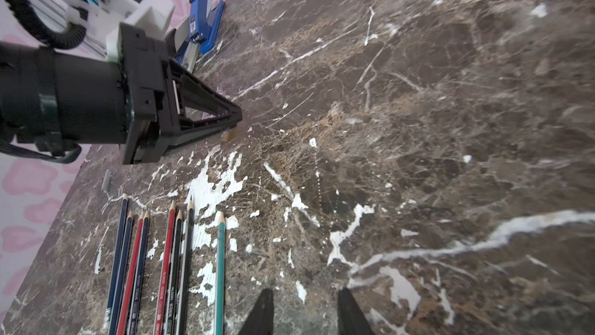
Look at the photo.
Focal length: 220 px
the robot bases at pixel 112,39 left/right of gripper: Left
tool tip to the robot bases at pixel 112,39 along axis: 11.9 centimeters
the teal pencil at pixel 219,284 fingertip range: 13.4 centimeters
